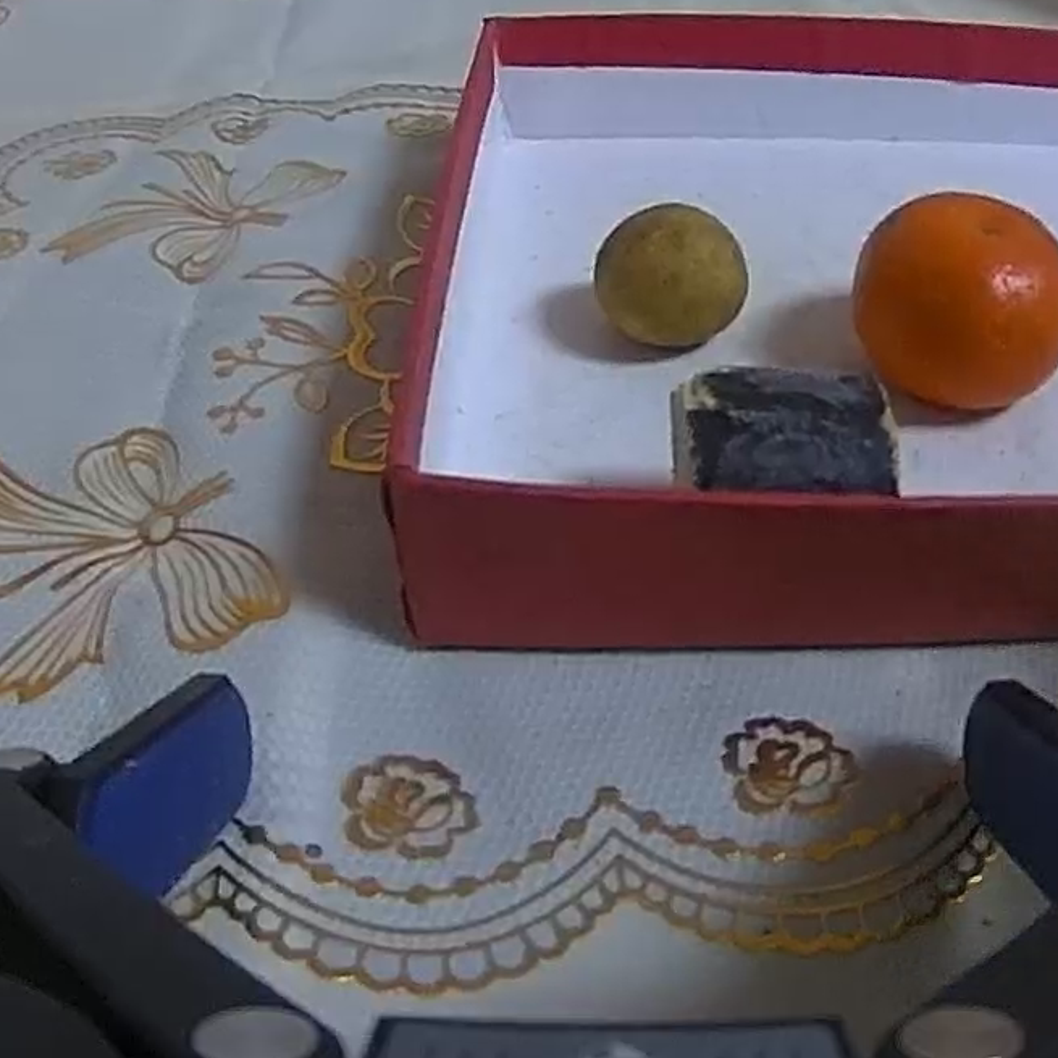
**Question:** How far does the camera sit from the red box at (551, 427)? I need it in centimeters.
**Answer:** roughly 21.6 cm

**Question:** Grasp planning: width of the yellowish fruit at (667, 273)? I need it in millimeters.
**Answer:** roughly 28 mm

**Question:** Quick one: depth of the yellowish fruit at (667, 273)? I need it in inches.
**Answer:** roughly 8.7 in

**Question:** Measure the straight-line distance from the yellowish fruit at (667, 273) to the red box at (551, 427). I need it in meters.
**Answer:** roughly 0.036 m

